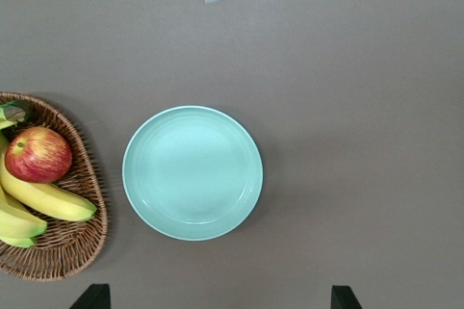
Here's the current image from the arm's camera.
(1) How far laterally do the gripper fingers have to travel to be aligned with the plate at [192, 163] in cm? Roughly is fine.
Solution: Just about 7 cm left.
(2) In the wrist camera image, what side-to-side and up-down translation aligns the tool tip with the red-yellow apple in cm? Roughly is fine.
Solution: Correction is 25 cm left and 3 cm up.
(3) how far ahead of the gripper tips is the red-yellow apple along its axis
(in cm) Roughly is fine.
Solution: 30 cm forward.
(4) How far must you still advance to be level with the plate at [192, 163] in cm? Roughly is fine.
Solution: 38 cm ahead.
